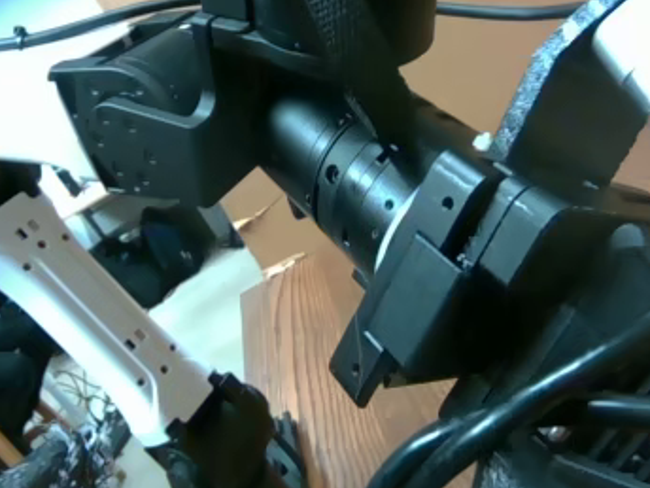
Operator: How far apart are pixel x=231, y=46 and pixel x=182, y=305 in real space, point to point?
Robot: 258.2 centimeters
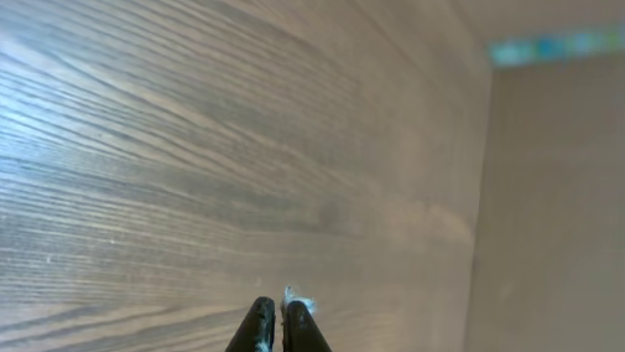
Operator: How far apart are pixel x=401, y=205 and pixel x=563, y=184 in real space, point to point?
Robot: 39.7 centimeters
